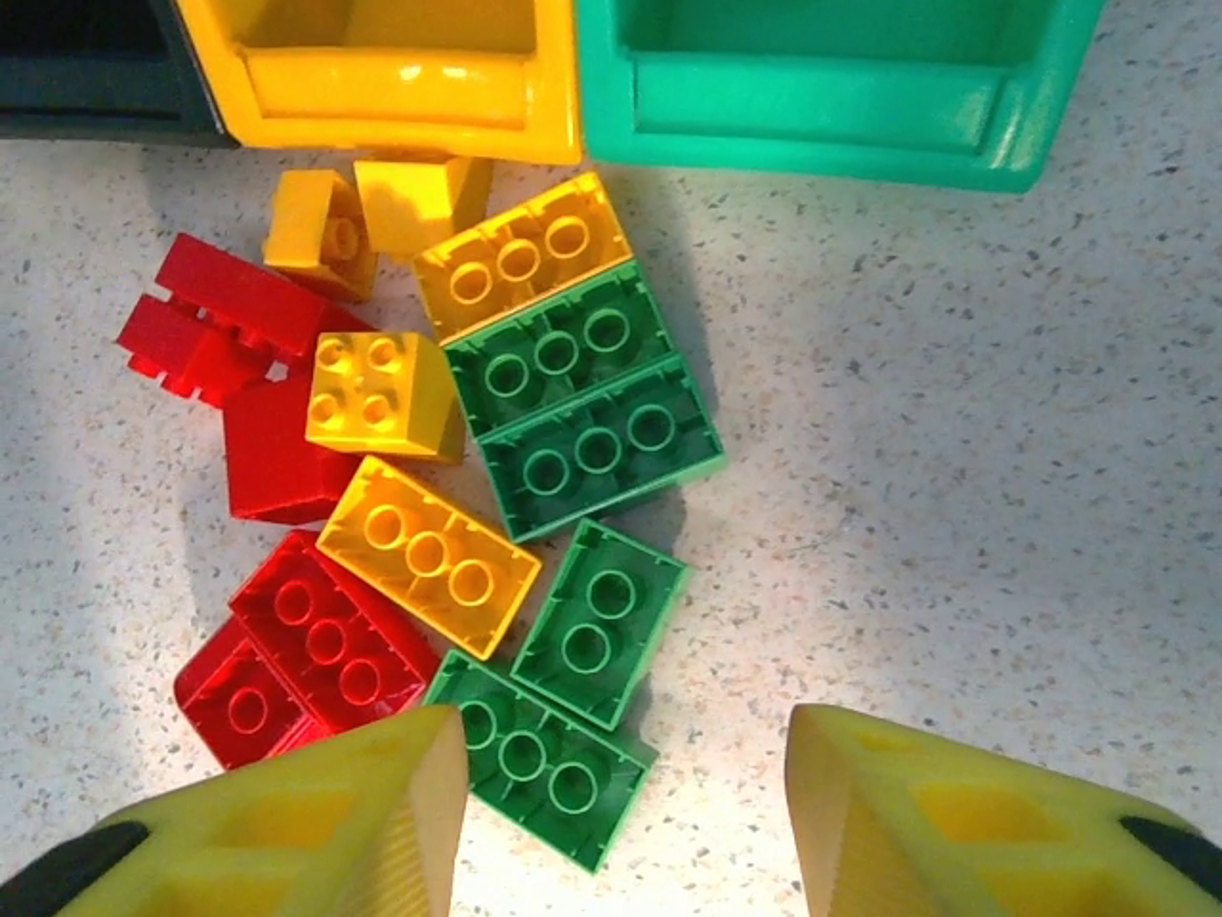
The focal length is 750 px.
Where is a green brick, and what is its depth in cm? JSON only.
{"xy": [541, 759], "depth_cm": 19.8}
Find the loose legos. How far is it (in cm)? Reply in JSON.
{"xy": [424, 553], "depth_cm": 21.7}
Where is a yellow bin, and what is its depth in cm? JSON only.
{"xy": [401, 88], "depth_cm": 21.9}
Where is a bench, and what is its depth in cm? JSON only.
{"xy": [955, 476], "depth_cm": 20.8}
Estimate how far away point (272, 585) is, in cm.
22.6
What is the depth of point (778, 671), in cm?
21.0
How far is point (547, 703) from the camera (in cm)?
19.8
